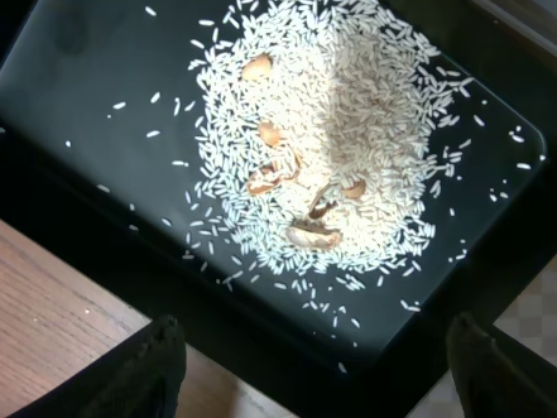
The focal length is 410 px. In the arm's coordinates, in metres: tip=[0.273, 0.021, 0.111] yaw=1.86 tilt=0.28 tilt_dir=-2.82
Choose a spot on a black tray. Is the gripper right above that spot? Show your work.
Black tray: at (10, 173)
Where the gripper would land: (312, 217)
Offset right in the image ≈ -0.150 m
Offset up in the image ≈ 0.021 m
Image right, in the arm's axes = (cos(yaw), sin(yaw)) = (cos(1.86), sin(1.86)) = (-0.285, 0.958)
Image up, in the arm's axes = (-sin(yaw), cos(yaw)) = (-0.958, -0.285)
Move = offset right × image right + offset up × image up = -0.150 × (-0.285, 0.958) + 0.021 × (-0.958, -0.285) = (0.023, -0.150) m
Target = tip + move = (0.273, 0.021) + (0.023, -0.150) = (0.296, -0.129) m
Length of the move = √(0.023² + (-0.150)²) = 0.152 m
Lined up (within 0.02 m)? 0.152 ≥ 0.02, so no
